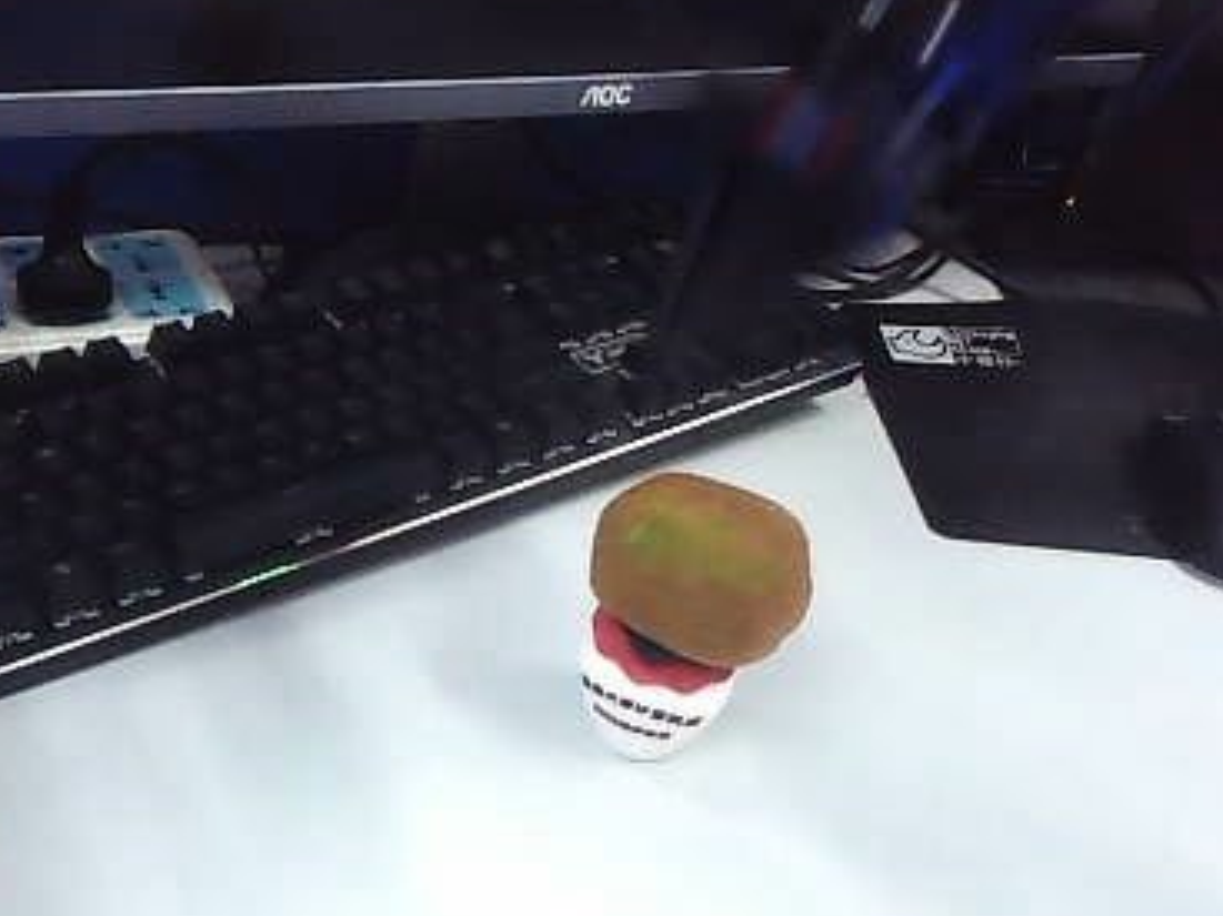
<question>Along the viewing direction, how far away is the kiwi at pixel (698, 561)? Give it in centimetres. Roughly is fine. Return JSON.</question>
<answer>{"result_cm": 46}</answer>
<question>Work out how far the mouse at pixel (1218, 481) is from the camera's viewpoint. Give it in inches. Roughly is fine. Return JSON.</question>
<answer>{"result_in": 26}</answer>
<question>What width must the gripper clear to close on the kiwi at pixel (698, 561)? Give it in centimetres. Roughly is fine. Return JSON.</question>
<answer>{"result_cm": 7}</answer>
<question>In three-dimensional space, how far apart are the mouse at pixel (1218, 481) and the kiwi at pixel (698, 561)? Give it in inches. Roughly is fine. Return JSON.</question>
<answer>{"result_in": 13}</answer>
